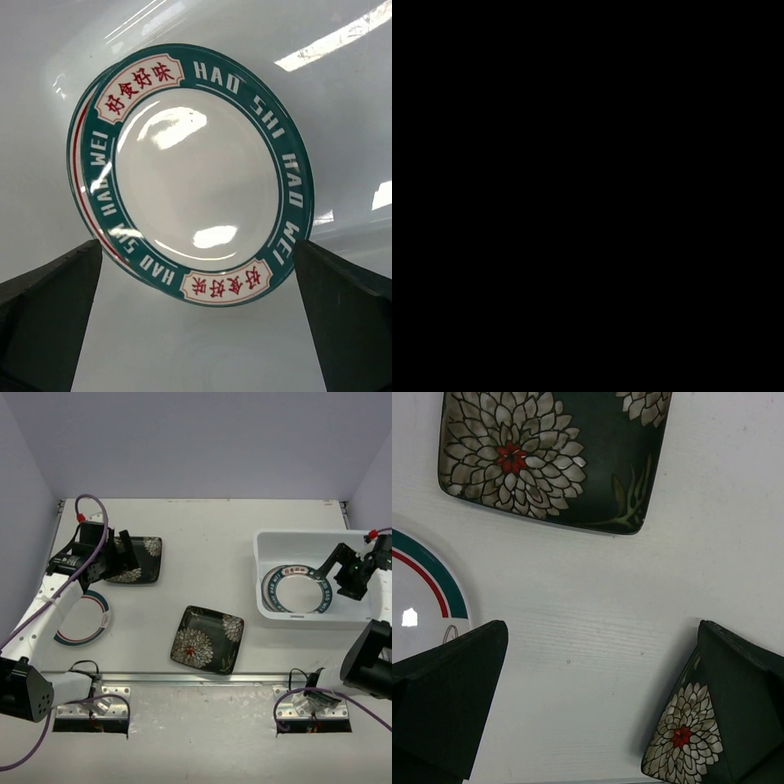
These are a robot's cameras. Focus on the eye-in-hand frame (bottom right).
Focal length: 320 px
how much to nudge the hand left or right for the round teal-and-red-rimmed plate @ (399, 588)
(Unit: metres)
0.185 m to the left

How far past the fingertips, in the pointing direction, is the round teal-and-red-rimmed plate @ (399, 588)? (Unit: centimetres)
9.9 cm

